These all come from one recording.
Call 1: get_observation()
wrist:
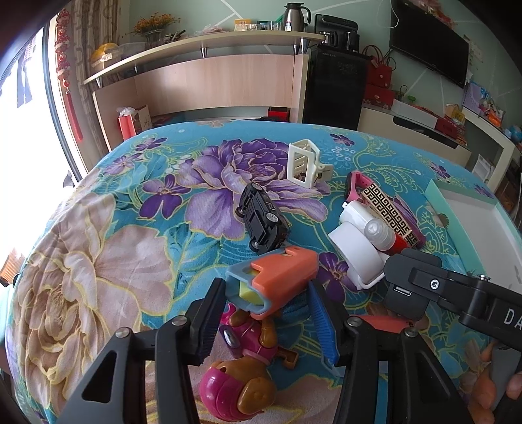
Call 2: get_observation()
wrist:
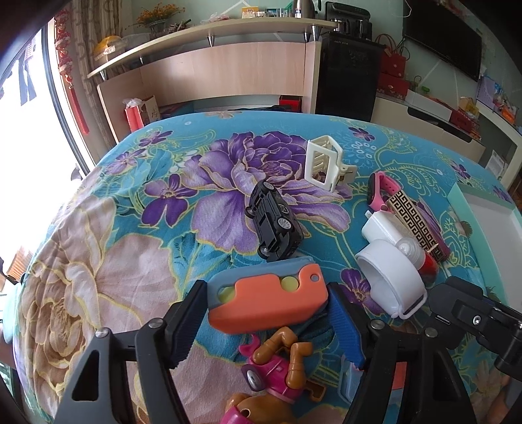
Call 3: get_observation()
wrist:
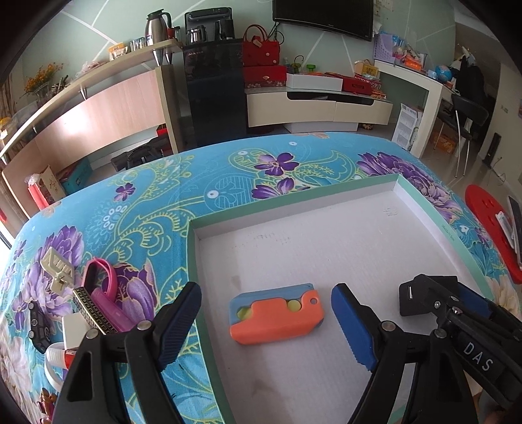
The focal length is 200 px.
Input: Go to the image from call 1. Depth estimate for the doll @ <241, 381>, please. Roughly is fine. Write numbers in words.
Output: three inches
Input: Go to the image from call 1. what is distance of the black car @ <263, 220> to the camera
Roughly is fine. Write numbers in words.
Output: six inches
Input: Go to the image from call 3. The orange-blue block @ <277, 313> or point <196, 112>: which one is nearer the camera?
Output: the orange-blue block @ <277, 313>
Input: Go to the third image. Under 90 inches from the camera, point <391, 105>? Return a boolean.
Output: true
